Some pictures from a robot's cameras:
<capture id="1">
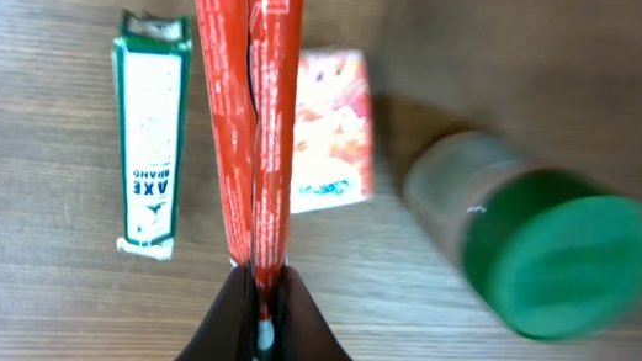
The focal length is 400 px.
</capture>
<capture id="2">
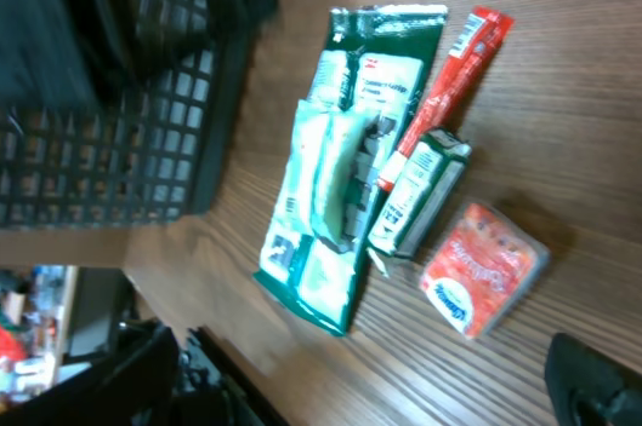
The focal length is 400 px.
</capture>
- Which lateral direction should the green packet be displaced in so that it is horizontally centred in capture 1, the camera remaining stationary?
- right
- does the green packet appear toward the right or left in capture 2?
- right
